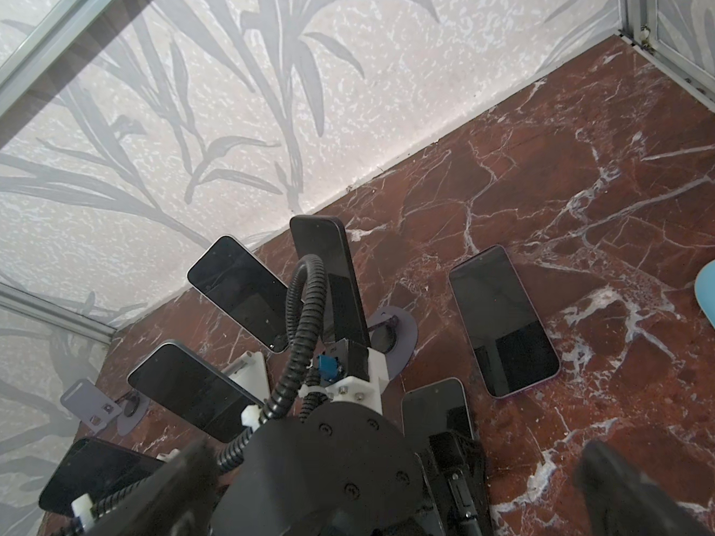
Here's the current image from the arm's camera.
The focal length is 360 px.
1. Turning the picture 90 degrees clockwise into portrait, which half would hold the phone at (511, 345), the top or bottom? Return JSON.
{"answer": "bottom"}
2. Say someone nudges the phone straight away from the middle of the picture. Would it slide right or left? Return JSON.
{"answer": "right"}
